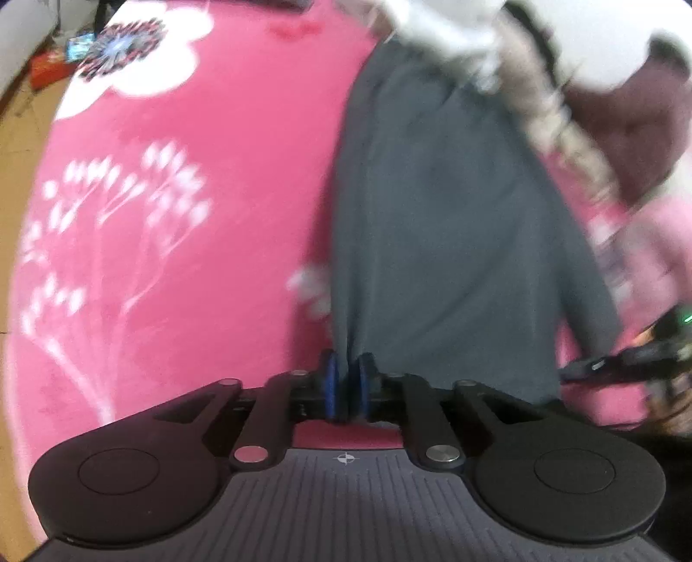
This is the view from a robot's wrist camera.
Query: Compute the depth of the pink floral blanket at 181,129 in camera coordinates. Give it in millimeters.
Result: 224
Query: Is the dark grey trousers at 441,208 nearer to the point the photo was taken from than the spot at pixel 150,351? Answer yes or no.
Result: No.
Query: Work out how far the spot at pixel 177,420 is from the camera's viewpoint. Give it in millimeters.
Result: 71
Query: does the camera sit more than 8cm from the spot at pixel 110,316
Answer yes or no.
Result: Yes.
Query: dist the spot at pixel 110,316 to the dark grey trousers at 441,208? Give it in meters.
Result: 0.281
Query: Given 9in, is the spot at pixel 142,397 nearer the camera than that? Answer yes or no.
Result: Yes.
